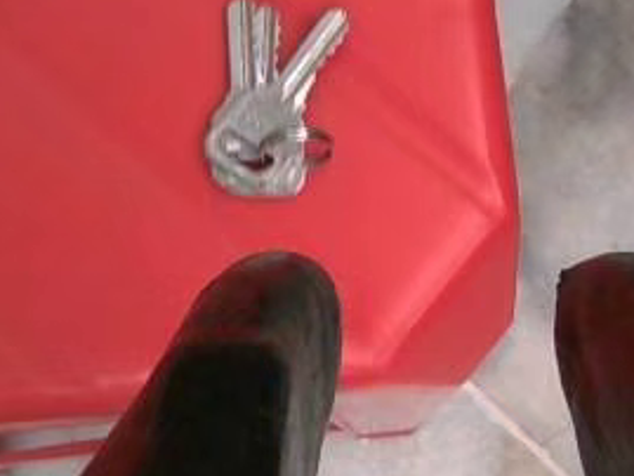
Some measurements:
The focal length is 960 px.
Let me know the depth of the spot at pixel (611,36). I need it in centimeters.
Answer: Roughly 72.7 centimeters from the viewpoint.
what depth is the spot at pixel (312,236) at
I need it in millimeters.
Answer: It's about 232 millimeters away.
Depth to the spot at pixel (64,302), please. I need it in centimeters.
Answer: 22.9 centimeters.
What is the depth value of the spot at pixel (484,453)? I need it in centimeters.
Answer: That's 66.9 centimeters.
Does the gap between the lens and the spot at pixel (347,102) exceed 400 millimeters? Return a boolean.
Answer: false
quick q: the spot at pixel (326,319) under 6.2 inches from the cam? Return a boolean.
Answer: true
